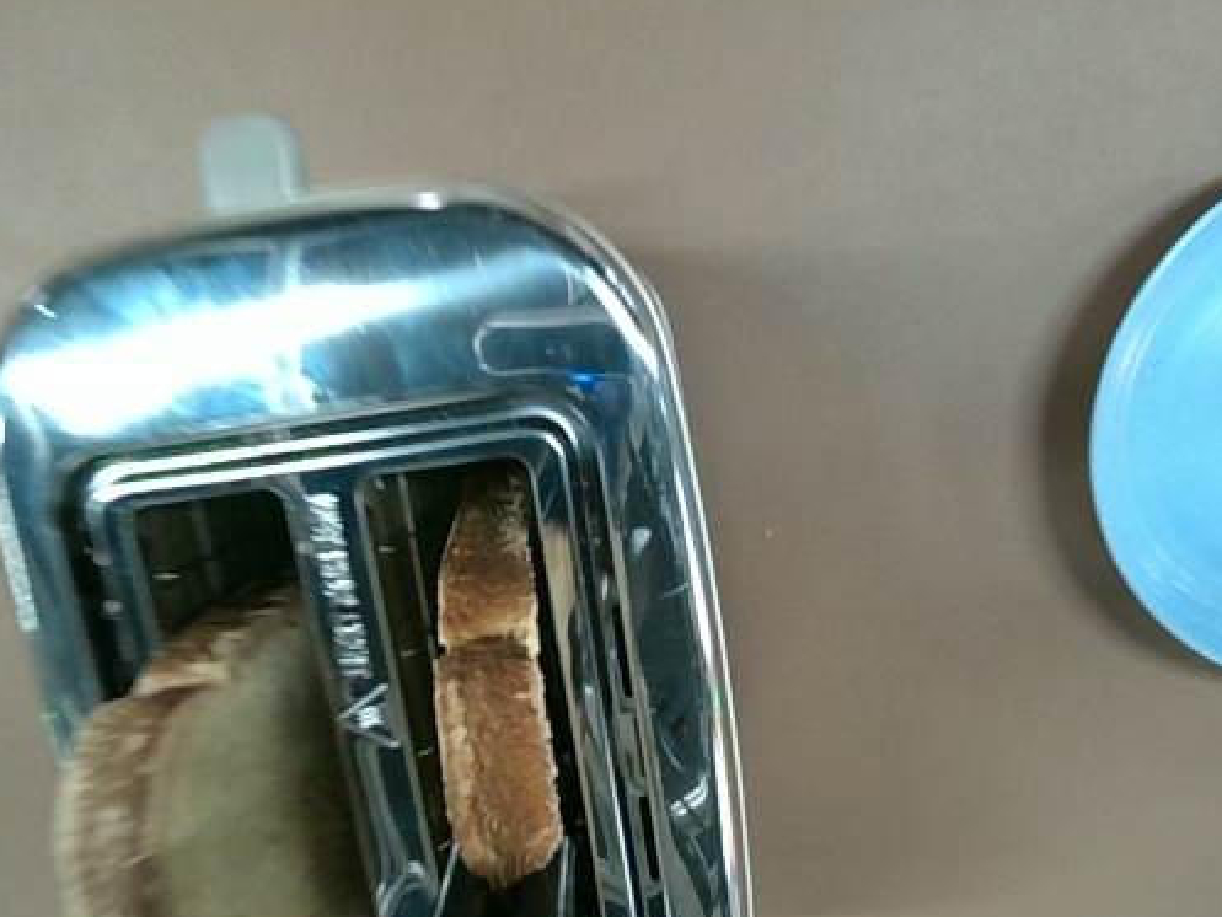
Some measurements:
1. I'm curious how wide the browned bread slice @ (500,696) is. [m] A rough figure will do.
0.02 metres.
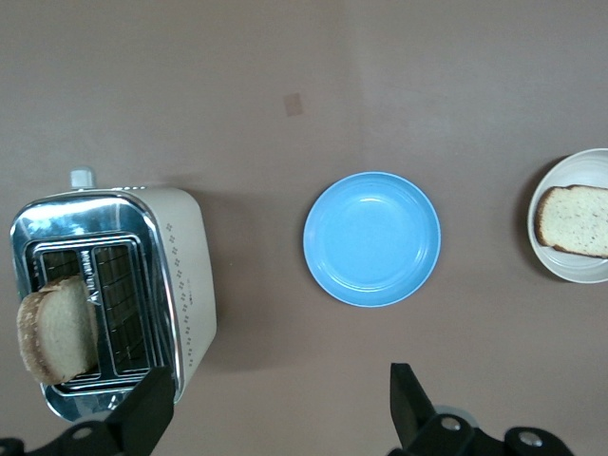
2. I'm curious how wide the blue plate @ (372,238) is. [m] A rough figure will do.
0.20 metres.
